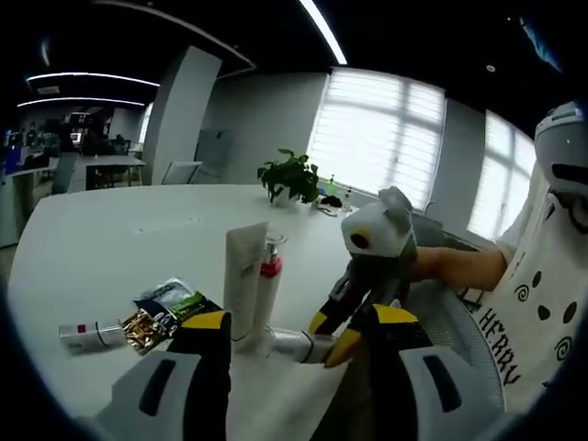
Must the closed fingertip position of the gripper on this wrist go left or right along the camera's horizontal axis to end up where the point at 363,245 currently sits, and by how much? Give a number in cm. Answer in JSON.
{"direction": "right", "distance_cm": 7.2}

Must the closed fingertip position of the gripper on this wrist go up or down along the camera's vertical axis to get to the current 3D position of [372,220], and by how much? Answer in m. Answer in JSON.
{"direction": "up", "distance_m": 0.049}

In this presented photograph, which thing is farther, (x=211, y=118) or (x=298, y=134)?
(x=211, y=118)

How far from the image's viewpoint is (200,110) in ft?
7.813

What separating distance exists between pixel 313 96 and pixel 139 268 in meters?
2.889

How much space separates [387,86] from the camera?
6.538 ft

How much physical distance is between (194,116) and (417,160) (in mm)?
3190

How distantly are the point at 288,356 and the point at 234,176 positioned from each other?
3.195 m

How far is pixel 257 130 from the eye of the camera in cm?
278.7

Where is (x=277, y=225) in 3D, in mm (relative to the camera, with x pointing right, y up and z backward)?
(-84, -23, -798)

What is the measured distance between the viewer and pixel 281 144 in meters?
2.675

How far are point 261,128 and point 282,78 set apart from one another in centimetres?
93.7

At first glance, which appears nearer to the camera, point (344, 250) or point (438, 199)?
point (344, 250)

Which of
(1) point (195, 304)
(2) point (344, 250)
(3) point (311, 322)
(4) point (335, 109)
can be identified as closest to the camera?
(3) point (311, 322)

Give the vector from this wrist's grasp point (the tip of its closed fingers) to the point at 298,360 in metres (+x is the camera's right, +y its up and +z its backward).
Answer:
(0.002, -0.078, -0.020)

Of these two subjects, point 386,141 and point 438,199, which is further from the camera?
point 386,141

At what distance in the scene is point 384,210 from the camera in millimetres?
187

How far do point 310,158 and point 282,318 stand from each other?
252.1 cm

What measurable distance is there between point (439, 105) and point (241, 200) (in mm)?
2714

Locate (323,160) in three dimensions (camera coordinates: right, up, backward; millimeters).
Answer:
(345, 807, -2540)

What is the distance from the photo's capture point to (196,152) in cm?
332.5

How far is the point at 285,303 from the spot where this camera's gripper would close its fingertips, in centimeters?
25.5

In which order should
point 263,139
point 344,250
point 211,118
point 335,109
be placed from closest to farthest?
point 344,250, point 335,109, point 263,139, point 211,118

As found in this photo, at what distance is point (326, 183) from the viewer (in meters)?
1.926

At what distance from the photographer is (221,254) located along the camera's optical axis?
46.1 centimetres

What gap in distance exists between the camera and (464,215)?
1.800 metres

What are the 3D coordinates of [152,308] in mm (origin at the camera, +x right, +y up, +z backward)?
(-232, -141, -221)
